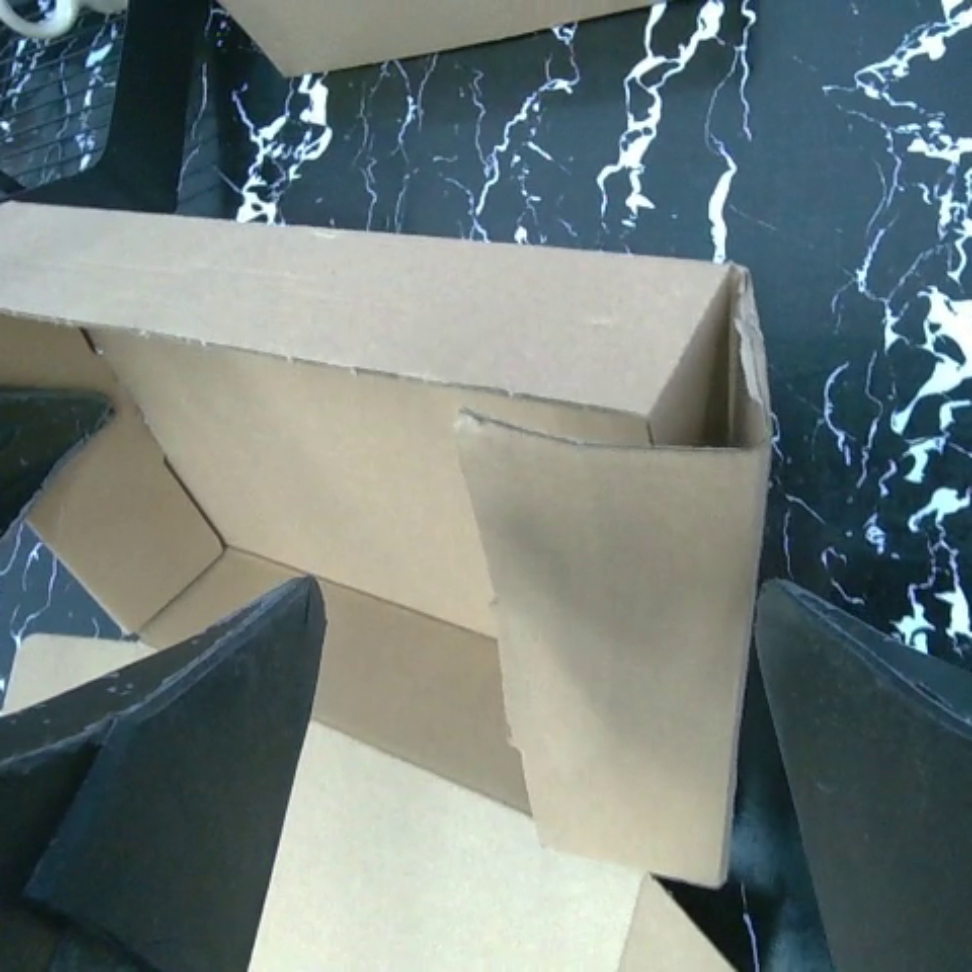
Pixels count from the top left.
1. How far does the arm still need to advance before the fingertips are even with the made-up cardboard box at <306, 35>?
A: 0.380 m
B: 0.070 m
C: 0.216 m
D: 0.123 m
A
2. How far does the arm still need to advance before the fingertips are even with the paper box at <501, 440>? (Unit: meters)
0.021 m
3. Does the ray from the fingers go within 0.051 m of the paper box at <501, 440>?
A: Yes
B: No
A
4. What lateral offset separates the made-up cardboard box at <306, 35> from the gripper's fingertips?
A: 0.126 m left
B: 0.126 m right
A
